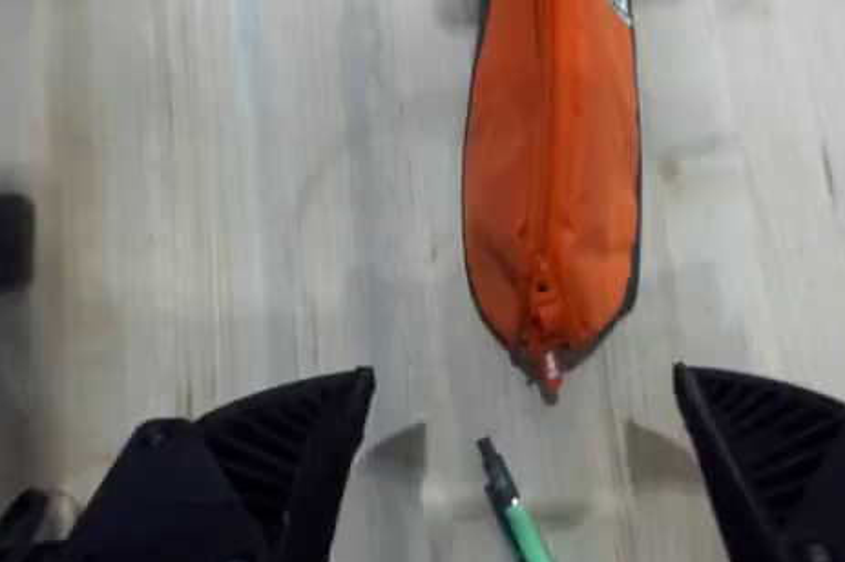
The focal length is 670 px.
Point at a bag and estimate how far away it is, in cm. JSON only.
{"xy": [550, 165], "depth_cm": 25.8}
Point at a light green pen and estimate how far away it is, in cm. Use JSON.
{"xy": [530, 537], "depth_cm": 31.2}
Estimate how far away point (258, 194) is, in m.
0.344
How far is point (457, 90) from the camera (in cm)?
35.7
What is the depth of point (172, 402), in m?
0.327
